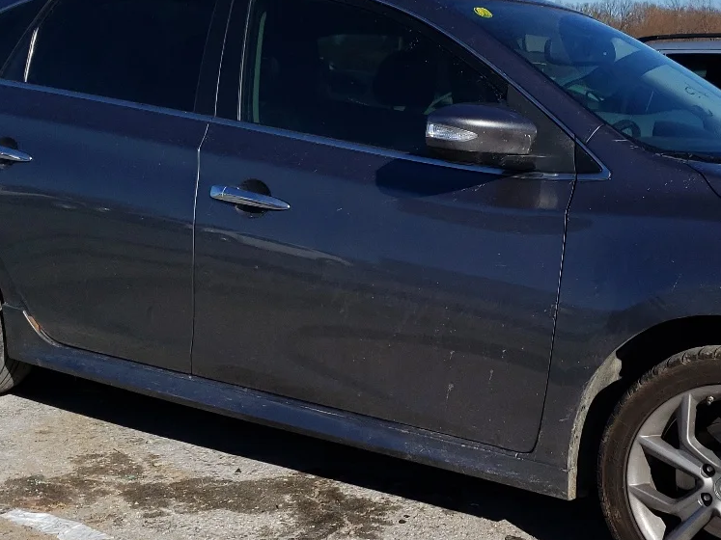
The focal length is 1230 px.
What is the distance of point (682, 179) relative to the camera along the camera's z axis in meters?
3.41

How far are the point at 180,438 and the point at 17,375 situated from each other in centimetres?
72

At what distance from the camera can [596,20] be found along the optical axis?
4704 mm

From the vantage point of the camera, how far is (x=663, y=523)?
11.1 feet

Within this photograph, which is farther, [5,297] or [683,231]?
[5,297]

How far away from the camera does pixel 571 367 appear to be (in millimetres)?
3440

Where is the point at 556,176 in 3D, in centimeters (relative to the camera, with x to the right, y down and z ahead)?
(57, -27, 355)

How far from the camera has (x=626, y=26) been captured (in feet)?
112

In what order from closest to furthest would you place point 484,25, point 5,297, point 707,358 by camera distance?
point 707,358, point 484,25, point 5,297

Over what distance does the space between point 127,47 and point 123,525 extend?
1.72 m

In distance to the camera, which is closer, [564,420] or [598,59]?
[564,420]

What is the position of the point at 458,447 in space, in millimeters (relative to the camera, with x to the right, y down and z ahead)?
(295, 535, 3667)

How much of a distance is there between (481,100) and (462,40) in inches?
8.9

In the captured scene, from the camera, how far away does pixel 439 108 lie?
3.73 m

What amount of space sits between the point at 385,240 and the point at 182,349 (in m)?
0.91

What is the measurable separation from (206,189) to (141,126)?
41 centimetres

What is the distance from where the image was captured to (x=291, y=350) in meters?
3.95

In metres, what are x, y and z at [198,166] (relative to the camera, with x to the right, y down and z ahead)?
(-0.52, -0.33, 4.15)

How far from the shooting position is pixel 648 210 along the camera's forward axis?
133 inches

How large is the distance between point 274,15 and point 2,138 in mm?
1179

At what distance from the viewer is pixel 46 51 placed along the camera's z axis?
15.8 ft

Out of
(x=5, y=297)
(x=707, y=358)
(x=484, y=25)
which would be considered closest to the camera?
(x=707, y=358)

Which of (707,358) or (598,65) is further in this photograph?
(598,65)
